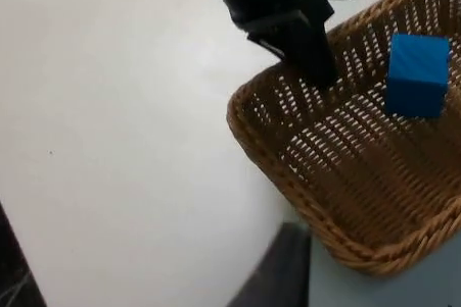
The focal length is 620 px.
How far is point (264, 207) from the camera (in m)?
0.549
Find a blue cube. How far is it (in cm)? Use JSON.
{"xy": [417, 81], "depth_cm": 55.6}
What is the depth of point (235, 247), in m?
0.521
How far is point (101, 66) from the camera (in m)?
0.671
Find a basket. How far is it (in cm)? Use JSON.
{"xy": [384, 186], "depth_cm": 55.2}
